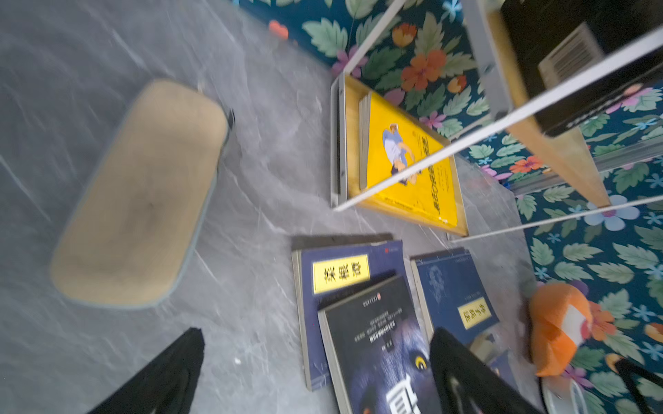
To get the navy book at pixel (457,308) more centred, should the arm rotate the camera a bit right? Answer in JSON.
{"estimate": "yes"}
Sweeping your gaze down the frame from its upper edge, which would you notice first, the navy book at pixel (457,308) or the yellow book at pixel (394,143)? Answer in JSON.
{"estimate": "the yellow book"}
